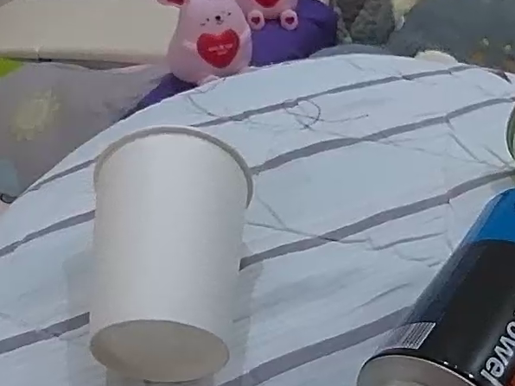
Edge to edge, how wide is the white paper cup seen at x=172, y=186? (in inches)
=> 2.2 inches
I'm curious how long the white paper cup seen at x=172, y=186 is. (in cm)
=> 10.2 centimetres
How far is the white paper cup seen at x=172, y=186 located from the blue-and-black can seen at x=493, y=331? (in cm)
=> 12.6 centimetres
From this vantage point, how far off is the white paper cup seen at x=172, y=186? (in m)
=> 0.203 metres
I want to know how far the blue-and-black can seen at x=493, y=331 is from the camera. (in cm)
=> 14.6 centimetres
